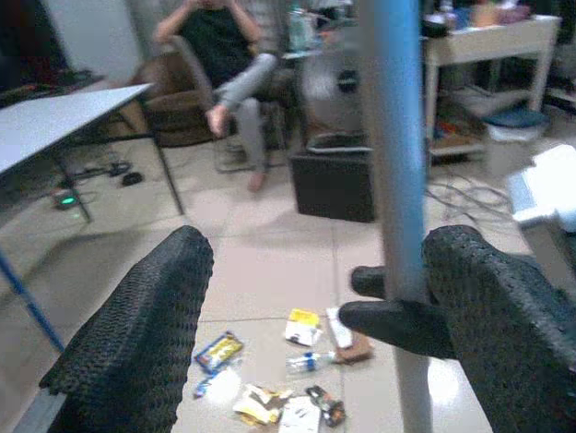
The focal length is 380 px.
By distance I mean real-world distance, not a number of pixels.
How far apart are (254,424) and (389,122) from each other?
0.996 m

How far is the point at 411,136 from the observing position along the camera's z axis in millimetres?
144

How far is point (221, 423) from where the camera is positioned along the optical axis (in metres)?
0.979

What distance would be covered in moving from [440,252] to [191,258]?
5.9cm

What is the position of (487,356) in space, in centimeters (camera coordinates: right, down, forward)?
(4.0, 2.8, 7.3)

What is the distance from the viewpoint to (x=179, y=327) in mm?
73

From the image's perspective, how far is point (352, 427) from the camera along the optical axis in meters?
0.918

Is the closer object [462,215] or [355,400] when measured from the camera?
[355,400]

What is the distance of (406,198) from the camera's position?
15.3 cm

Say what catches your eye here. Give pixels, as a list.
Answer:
- seated person [226, 66]

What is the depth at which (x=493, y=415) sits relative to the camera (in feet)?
0.249

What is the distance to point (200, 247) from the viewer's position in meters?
0.091

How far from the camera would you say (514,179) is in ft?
0.516

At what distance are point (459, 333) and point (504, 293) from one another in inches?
0.75

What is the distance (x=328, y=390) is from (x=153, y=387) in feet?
3.446

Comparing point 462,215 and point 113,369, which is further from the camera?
point 462,215

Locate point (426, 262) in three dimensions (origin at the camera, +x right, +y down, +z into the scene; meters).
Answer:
(0.040, 0.013, 0.108)
